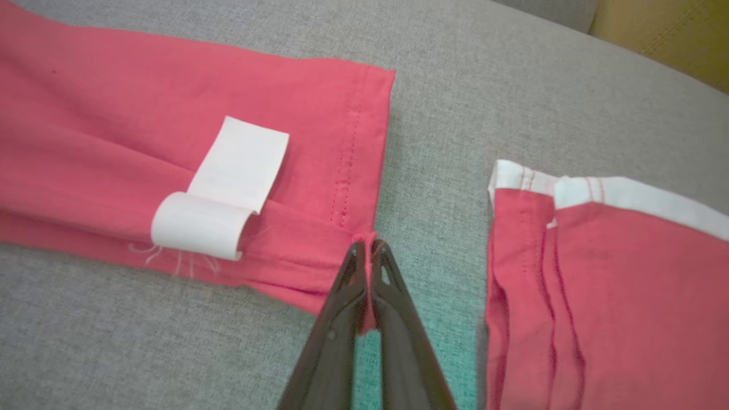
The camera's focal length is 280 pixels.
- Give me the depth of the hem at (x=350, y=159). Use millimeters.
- About 116 mm.
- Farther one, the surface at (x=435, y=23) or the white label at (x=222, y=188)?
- The surface at (x=435, y=23).
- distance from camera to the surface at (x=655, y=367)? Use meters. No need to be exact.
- About 0.09 m.
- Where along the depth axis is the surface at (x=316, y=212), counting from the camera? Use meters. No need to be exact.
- About 0.11 m.
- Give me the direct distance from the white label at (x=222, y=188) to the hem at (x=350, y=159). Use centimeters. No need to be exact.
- About 5 cm.
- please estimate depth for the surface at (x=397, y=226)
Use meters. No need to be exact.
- About 0.12 m.
